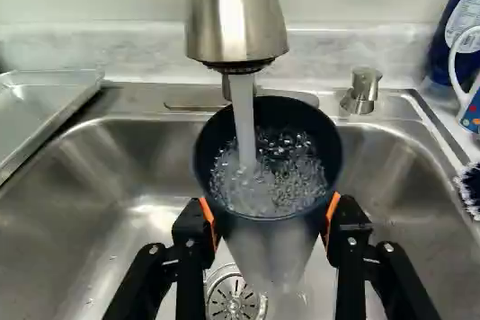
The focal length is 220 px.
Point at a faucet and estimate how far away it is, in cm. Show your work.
Pixel: (357, 102)
Edges: (354, 113), (368, 68)
Apparent size = √((368 − 354)² + (113 − 68)²) = 47 px
Physical size ≈ 7.0 cm
Distance from the camera = focal length × physical size ÷ apparent size = 220 × 7.0 ÷ 47 = 32.8 cm
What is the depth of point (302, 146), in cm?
14.6
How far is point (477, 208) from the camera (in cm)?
21.5
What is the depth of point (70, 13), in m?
0.380
